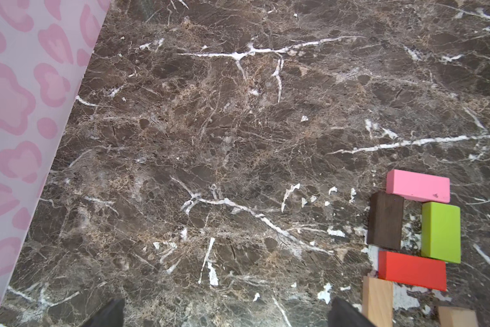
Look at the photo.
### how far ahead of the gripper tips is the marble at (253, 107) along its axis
27 centimeters

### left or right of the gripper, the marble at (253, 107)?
right

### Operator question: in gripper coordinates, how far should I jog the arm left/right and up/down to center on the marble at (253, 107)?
right by 4 centimeters; up by 4 centimeters

